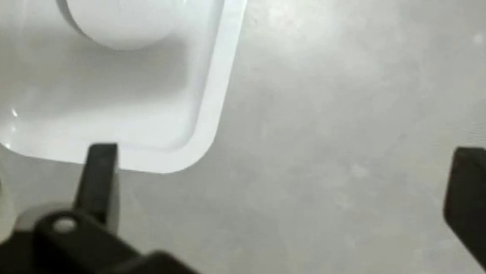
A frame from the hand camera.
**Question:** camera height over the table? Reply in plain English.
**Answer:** It's 29.2cm up.

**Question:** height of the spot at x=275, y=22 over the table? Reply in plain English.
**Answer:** It's 0.0cm up.

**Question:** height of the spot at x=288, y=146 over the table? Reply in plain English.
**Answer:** Its height is 0.0cm.

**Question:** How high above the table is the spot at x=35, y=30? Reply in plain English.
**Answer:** Its height is 3.0cm.

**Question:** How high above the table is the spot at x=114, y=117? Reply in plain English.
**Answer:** It's 3.0cm up.

